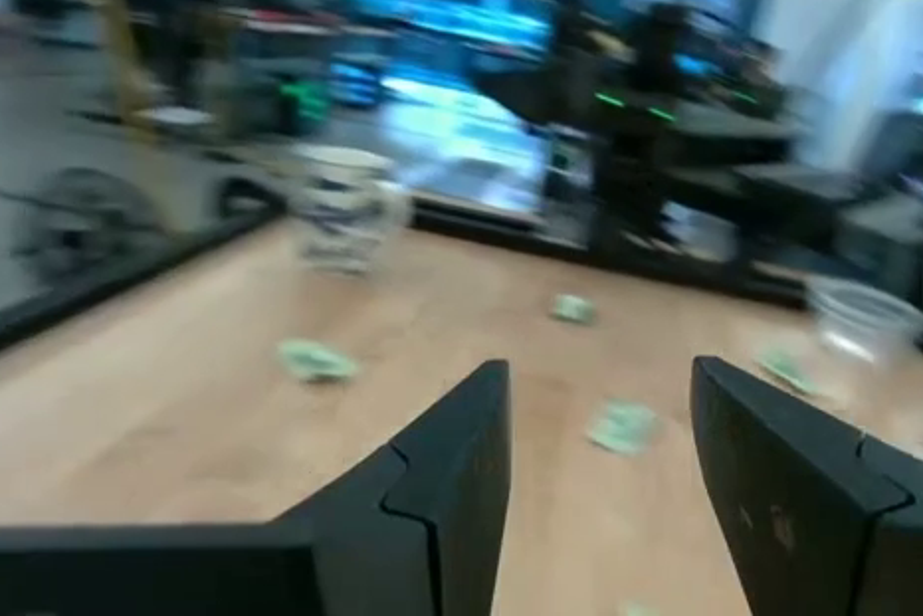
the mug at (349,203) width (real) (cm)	10.8
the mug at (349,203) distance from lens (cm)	57.4
